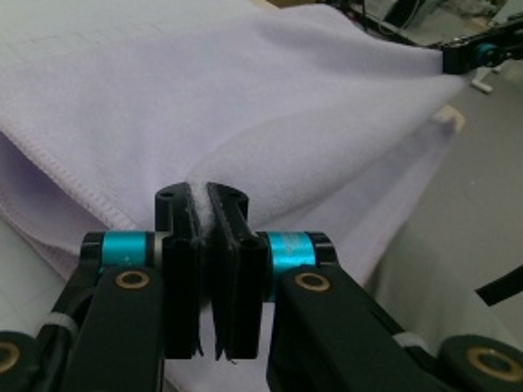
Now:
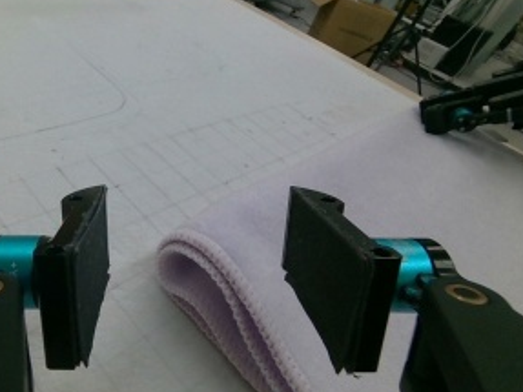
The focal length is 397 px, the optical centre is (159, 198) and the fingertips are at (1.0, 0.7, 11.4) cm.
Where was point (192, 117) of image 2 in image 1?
[39, 30]
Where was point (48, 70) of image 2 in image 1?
out of view
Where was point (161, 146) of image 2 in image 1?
out of view
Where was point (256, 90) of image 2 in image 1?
[121, 11]
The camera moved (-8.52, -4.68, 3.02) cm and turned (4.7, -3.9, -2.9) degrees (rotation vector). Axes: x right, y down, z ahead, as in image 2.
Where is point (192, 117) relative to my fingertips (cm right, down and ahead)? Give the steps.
Same point in image 1: (39, 30)
Lens distortion: small
Corrected for the turn = (39, 30) rotated by (-4.7, 3.9, 2.9) degrees = (78, 65)
Shift in x = 78 - 192 = -114 px
Pixels from centre = 78 - 159 = -81 px
Depth = (focal length × move right - pixels from centre × move ahead) / shift = (397 × (-8.52) - (-81) × 3.02) / (-114) = (-3382.44 - (-244.62)) / (-114) = -3137.82 / (-114) = 27.5 cm
Right of the camera = (x - centre x) × depth / focal length = (192 - 159) × 27.5 / 397 = 2.3 cm
Down from the camera = (y - centre y) × depth / focal length = (117 - 198) × 27.5 / 397 = -5.6 cm
From the fingertips = (right, down, depth) - fingertips = (2.3, -5.6, 27.5) - (1.0, 0.7, 11.4) = (1.3, -6.3, 16.1) cm
Between the fingers? no
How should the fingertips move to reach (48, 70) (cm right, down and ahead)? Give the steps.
Same point in image 1: out of view, so can't triangulate
Depth by eye ≈ 27.2 cm
Right of the camera = (x - centre x) × depth / focal length = (48 - 159) × 27.2 / 397 = -7.6 cm
Down from the camera = (y - centre y) × depth / focal length = (70 - 198) × 27.2 / 397 = -8.8 cm
From the fingertips = (right, down, depth) - fingertips = (-7.6, -8.8, 27.2) - (1.0, 0.7, 11.4) = (-8.6, -9.5, 15.8) cm
Between the fingers? no
